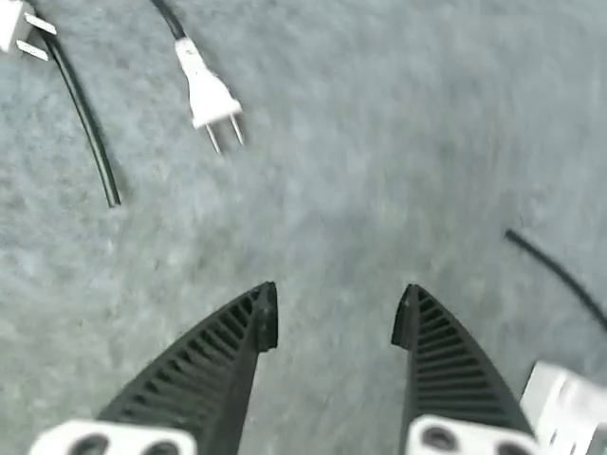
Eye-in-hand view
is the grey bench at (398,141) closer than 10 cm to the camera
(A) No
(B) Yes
(A)

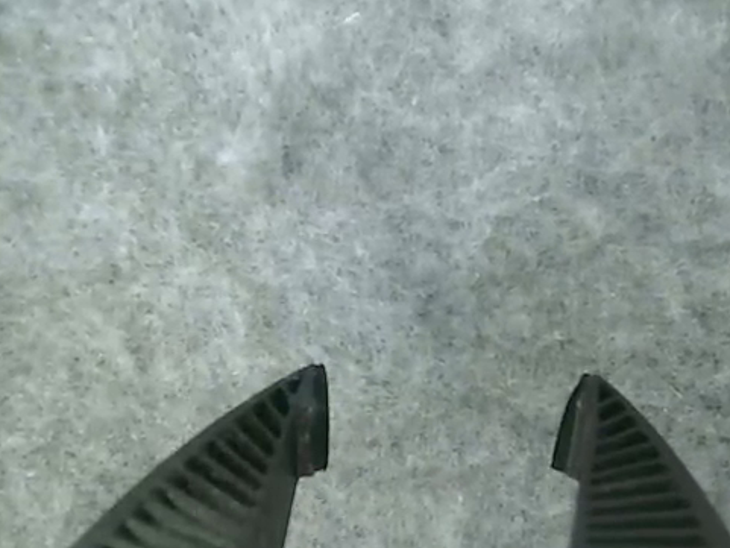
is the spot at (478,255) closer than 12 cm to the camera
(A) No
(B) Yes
(A)

